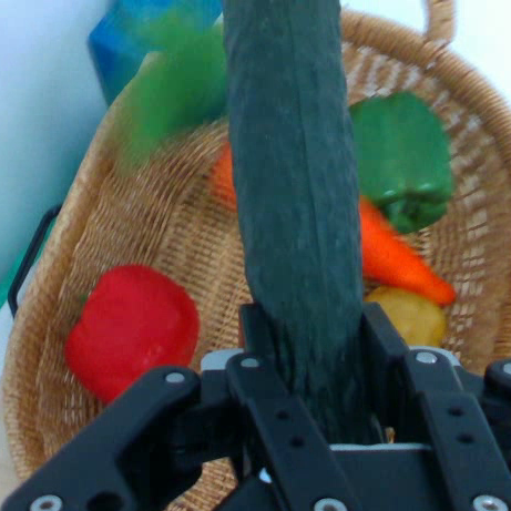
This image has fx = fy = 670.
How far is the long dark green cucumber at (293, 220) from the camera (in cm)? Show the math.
Real size ≈ 3.0 cm
Opposite edges: (239, 226), (358, 215)
Apparent size = √((358 - 239)² + (226 - 215)²) = 120 px
Distance from the camera = focal length × real size / apparent size = 670 × 3.0 / 120 = 16.8 cm
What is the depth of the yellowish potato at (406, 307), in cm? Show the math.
Real size ≈ 4.6 cm
Opposite edges: (386, 286), (440, 343)
Apparent size = √((440 - 386)² + (343 - 286)²) = 79 px
Distance from the camera = focal length × real size / apparent size = 670 × 4.6 / 79 = 39.0 cm
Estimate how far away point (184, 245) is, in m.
0.453
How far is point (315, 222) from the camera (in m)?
0.160
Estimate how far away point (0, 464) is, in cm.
41.1
